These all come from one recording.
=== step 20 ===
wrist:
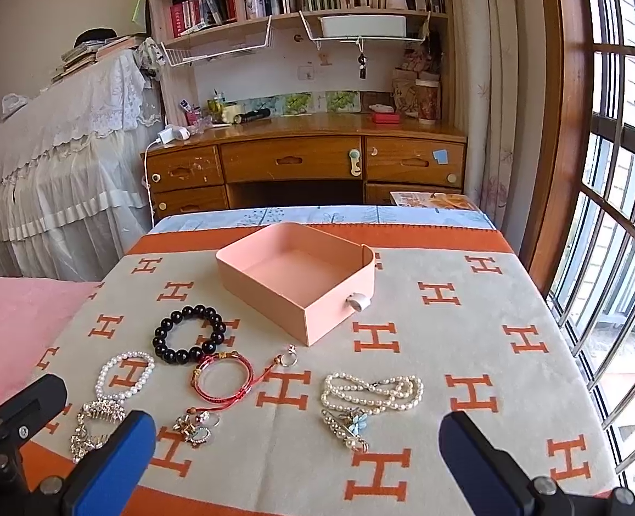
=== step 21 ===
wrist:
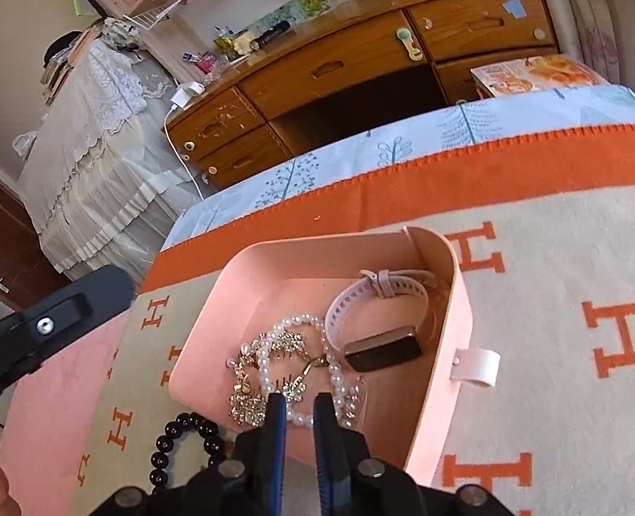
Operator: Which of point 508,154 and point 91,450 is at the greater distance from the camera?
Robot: point 91,450
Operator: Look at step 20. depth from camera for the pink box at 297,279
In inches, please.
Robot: 17.1
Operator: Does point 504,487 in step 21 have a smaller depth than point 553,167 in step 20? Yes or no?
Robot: Yes.
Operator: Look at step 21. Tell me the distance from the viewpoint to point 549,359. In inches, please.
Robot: 5.4
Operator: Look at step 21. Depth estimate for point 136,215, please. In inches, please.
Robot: 48.5
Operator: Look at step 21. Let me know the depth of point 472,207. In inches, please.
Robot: 8.9
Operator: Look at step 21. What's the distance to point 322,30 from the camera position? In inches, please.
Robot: 27.1
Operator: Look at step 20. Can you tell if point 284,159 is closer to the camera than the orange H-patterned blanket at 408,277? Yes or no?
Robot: No.
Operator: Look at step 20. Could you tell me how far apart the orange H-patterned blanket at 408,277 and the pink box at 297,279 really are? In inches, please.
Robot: 5.7
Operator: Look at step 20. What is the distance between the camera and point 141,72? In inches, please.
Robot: 45.2
